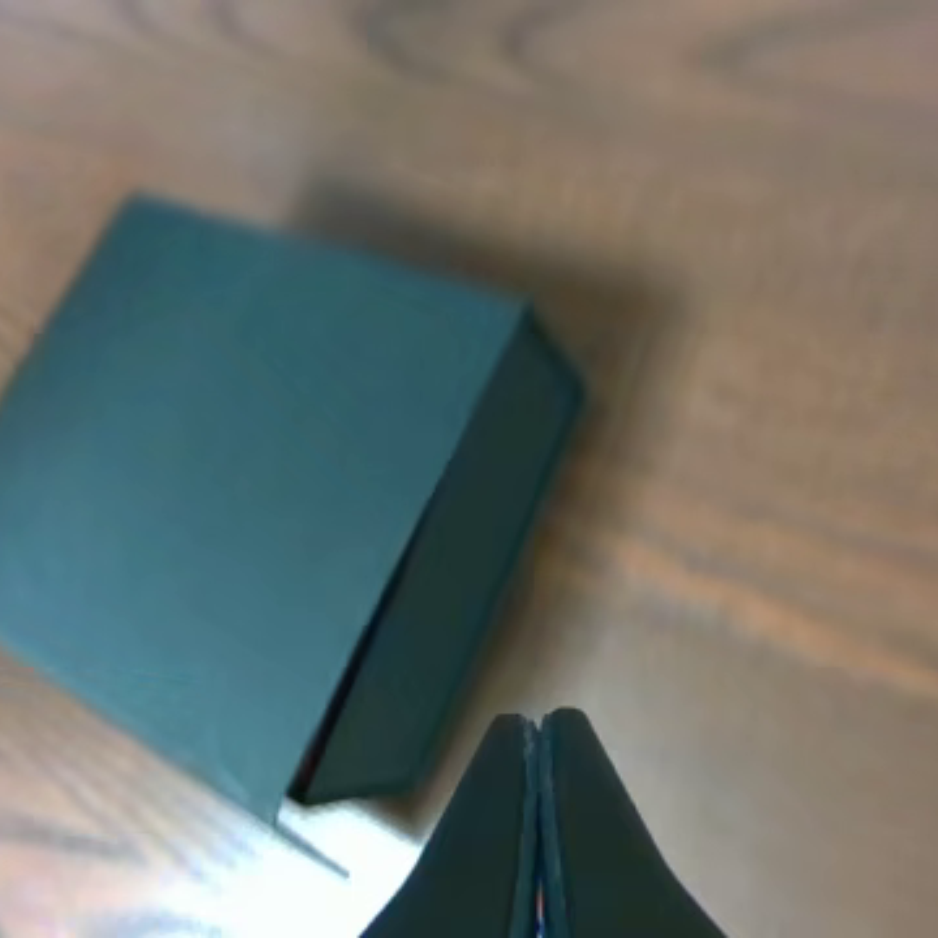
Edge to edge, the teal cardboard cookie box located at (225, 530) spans 21.8 cm.
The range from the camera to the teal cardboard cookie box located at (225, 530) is 29.0 cm.
